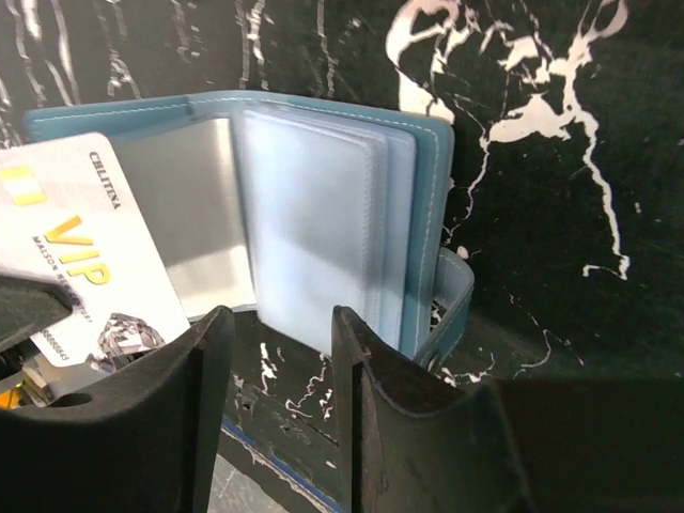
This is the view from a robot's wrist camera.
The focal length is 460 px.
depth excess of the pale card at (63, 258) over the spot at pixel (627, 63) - 3 cm
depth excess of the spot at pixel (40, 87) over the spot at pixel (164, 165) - 10 cm
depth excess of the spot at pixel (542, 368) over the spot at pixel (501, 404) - 12 cm
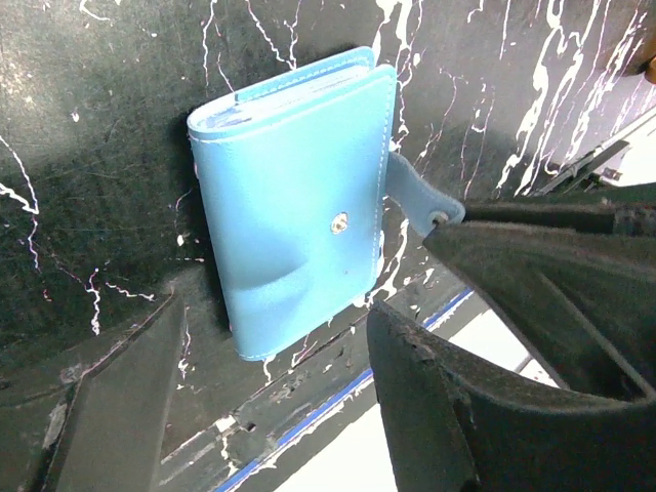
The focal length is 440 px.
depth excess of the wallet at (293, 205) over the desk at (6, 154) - 5 cm
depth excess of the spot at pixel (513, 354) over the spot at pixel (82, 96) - 47 cm
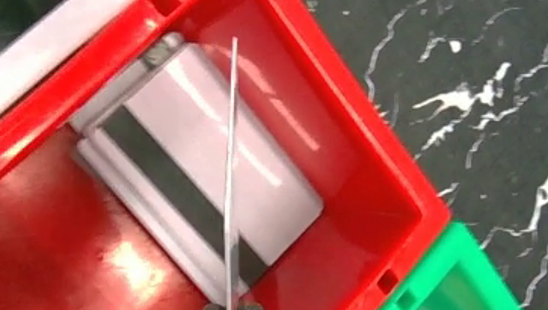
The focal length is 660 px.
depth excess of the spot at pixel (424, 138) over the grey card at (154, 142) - 8 cm
